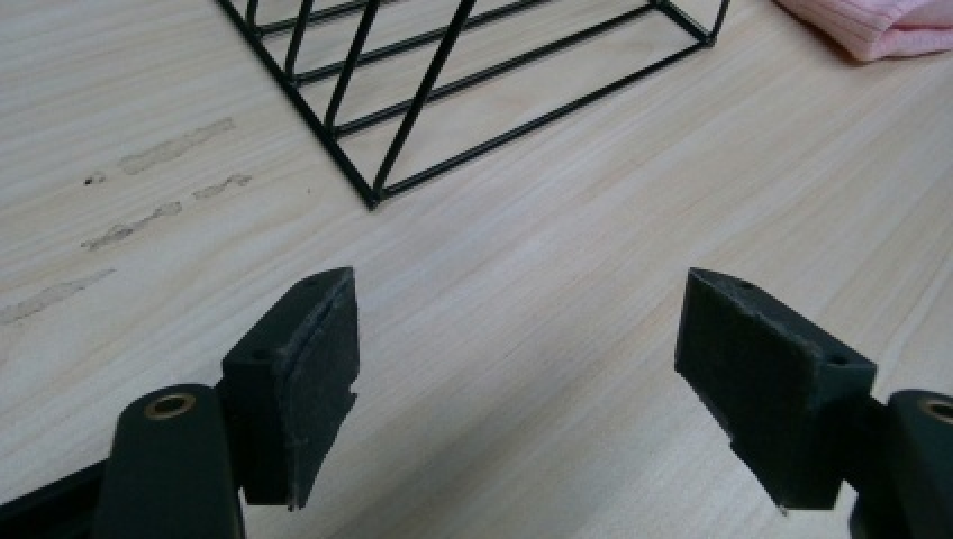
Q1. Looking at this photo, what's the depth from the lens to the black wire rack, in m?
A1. 0.190m

